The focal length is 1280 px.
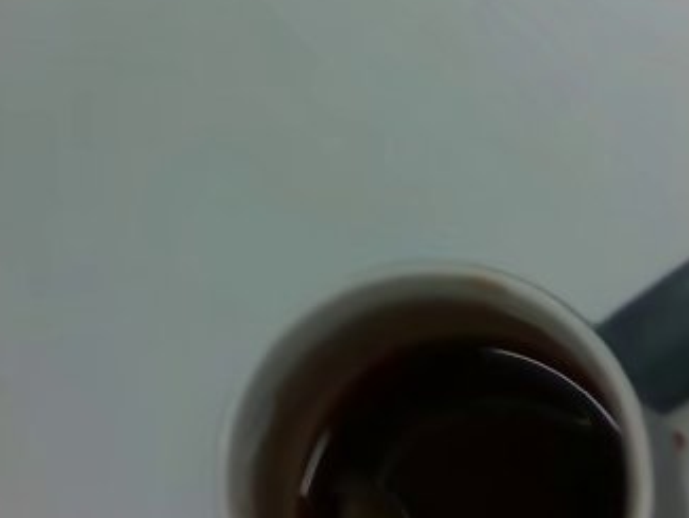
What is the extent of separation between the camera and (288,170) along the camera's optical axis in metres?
0.36

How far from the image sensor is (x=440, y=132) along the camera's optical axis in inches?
13.73

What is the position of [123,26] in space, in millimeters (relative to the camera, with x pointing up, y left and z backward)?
(70, 66, -379)

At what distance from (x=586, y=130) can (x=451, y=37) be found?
0.04 metres

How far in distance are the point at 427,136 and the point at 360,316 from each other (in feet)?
0.32

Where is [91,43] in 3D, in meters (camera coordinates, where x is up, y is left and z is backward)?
(0.065, 0.076, -0.380)

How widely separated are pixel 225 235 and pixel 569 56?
0.10m

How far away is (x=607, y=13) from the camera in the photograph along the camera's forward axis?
347 millimetres

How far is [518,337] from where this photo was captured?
0.935 ft

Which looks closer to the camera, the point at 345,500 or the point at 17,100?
the point at 345,500

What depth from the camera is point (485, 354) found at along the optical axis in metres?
0.31

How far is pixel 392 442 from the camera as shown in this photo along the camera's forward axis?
319mm

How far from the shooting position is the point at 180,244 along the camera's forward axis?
1.173 ft

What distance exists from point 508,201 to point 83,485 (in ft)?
0.45

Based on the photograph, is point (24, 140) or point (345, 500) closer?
point (345, 500)

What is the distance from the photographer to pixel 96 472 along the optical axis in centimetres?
34.6

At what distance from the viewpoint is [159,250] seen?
0.36 m

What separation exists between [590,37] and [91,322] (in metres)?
0.15

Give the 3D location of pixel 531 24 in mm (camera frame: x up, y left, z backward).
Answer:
(63, -50, -351)

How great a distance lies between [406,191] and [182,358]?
0.248 ft
